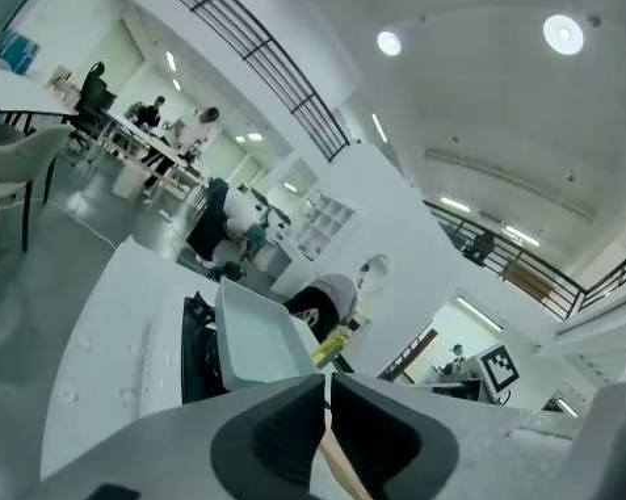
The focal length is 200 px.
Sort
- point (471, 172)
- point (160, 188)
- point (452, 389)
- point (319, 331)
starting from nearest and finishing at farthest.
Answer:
point (452, 389)
point (319, 331)
point (160, 188)
point (471, 172)

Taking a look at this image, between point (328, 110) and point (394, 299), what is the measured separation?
3628 mm

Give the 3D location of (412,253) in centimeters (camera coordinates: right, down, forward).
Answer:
(130.3, 3.2, 242.5)

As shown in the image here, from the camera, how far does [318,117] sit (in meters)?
3.573

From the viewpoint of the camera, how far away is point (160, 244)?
74.63 inches

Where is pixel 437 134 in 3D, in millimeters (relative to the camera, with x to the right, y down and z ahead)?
(2543, -2503, 3490)

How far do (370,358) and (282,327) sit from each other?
2270 millimetres

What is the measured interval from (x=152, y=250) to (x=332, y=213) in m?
2.564

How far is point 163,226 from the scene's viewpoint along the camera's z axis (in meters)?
2.223

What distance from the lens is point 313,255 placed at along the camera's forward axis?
3227 mm

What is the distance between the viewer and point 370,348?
2229mm

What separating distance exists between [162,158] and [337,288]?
2.800m

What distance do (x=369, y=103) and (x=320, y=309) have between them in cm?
434.4

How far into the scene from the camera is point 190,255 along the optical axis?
2181mm

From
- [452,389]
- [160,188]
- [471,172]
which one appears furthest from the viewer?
[471,172]

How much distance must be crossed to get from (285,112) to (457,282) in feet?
12.925

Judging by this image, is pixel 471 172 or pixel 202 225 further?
pixel 471 172

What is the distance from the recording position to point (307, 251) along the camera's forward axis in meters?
3.299

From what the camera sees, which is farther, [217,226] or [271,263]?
[271,263]

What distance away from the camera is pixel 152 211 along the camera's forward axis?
2283 millimetres

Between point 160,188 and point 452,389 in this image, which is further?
point 160,188

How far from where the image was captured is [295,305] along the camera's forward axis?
1741mm

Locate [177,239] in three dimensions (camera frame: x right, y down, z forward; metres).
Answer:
(-1.675, -0.161, 2.253)
